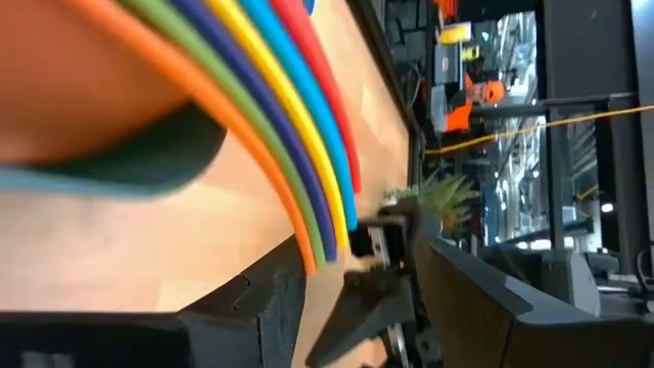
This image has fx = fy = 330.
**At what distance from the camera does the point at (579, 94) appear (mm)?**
~2791 millimeters

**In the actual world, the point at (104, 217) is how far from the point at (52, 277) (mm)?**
~25 millimeters

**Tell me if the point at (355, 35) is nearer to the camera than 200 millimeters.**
No

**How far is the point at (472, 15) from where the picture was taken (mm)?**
~3322 millimeters

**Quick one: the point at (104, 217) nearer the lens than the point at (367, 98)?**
Yes

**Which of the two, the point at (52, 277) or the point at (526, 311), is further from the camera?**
The point at (52, 277)

